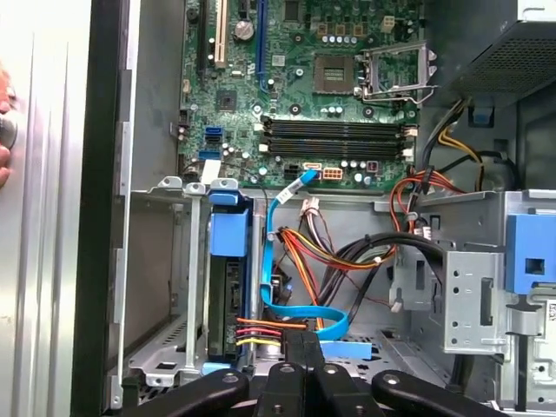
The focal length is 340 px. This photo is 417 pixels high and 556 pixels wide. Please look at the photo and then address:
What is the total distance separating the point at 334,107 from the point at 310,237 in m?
0.14

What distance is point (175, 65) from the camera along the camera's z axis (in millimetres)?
347

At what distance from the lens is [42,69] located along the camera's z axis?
383mm

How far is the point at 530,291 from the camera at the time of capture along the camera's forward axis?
19.9cm

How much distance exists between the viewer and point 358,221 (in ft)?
1.19

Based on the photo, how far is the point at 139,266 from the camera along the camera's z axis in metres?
0.28

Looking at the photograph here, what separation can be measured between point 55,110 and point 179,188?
26.8 centimetres

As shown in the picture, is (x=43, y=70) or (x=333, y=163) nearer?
(x=333, y=163)

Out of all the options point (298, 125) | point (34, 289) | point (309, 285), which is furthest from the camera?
point (34, 289)

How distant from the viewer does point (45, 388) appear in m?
0.38

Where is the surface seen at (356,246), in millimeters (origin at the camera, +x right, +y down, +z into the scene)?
(71, 30, 313)

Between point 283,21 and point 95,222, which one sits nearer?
point 95,222

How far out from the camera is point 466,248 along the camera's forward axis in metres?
0.25

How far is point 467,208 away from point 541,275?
2.61 inches

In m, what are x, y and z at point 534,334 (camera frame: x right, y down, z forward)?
(0.149, 0.070, 0.197)

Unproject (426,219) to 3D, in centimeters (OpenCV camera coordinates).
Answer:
(13.8, 0.6, 31.8)

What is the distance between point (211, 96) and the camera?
0.36 meters

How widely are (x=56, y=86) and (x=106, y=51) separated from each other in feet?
0.78

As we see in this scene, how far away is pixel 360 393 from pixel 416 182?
0.28m

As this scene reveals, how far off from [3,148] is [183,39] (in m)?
0.23

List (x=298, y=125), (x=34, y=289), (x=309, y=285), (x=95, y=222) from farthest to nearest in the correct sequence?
(x=34, y=289)
(x=298, y=125)
(x=309, y=285)
(x=95, y=222)

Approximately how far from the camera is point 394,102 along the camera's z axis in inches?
13.91

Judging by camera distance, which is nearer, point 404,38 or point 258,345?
point 258,345
